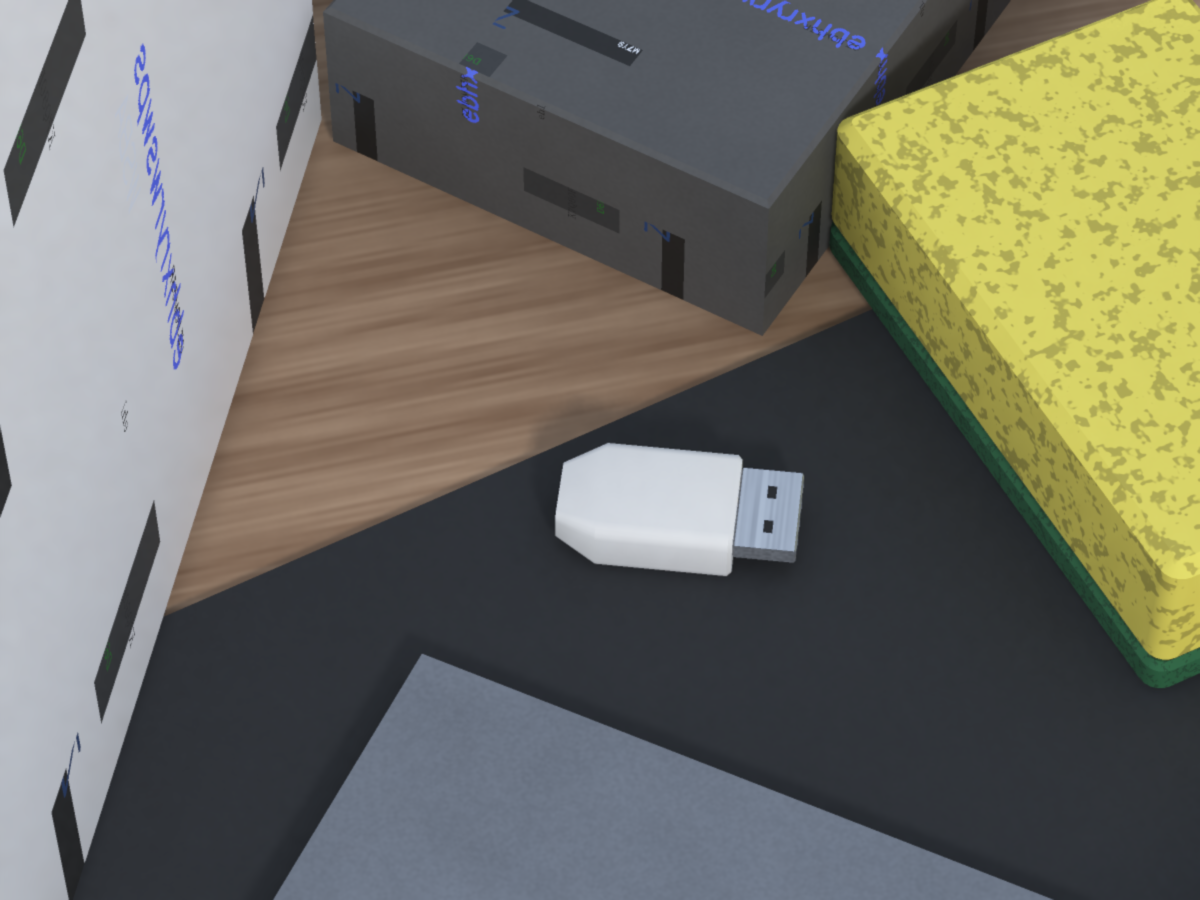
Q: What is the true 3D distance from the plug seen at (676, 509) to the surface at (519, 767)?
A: 1.8 in
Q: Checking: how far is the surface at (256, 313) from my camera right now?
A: 23.4 in
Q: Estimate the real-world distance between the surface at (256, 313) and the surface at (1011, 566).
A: 4.7 in
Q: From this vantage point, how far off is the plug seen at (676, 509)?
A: 22.2 in
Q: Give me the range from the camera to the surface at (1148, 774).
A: 21.5 in
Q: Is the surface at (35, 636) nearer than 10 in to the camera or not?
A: no
